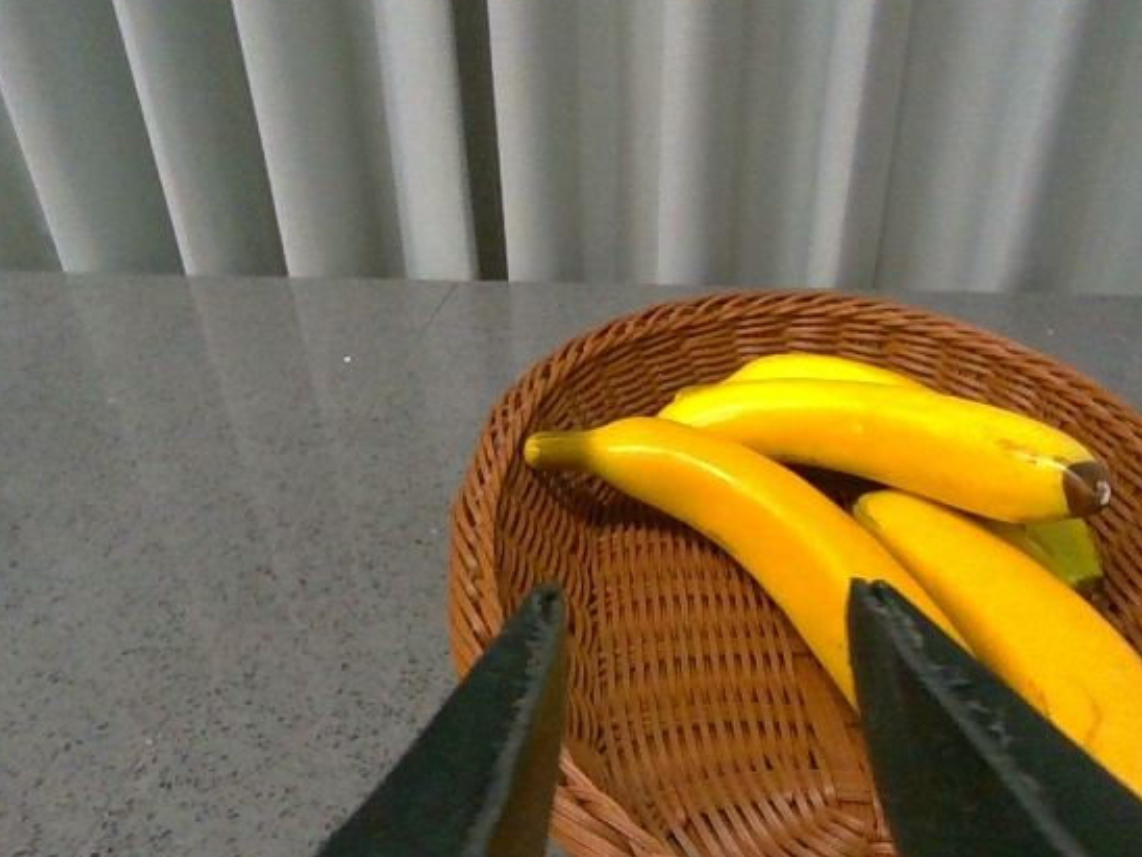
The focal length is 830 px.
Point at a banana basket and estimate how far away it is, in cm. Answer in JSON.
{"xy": [717, 780], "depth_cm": 24.4}
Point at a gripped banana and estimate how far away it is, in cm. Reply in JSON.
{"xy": [990, 461], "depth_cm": 27.7}
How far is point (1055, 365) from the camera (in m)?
0.355
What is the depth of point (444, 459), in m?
0.412
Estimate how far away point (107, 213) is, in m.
0.647
